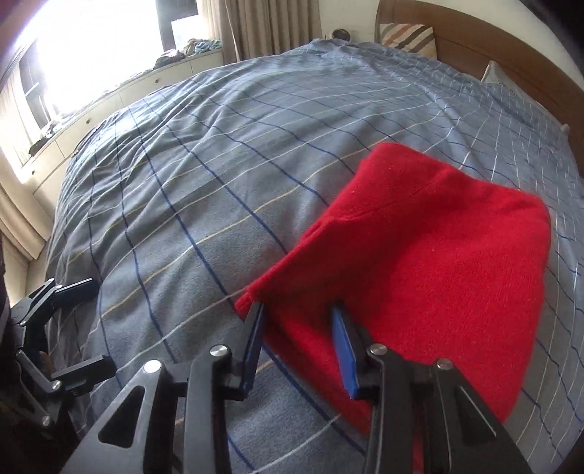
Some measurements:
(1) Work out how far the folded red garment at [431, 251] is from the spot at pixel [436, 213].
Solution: 3.7 cm
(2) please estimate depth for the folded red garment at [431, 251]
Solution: 12.5 cm
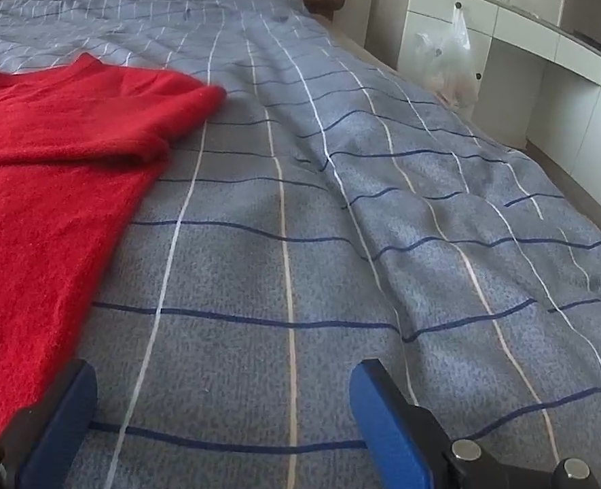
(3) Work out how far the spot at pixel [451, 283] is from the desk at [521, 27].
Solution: 181.2 cm
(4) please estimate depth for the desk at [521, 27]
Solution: 144.2 cm
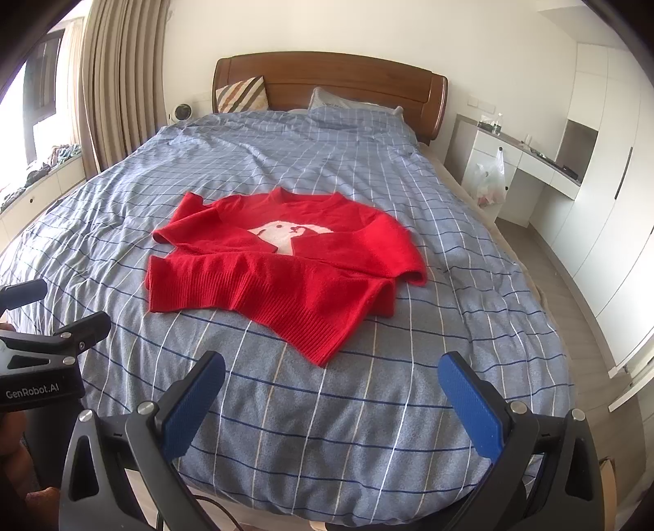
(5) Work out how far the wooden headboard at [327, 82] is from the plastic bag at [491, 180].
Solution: 134.1 cm
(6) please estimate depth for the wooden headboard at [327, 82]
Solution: 139.0 cm
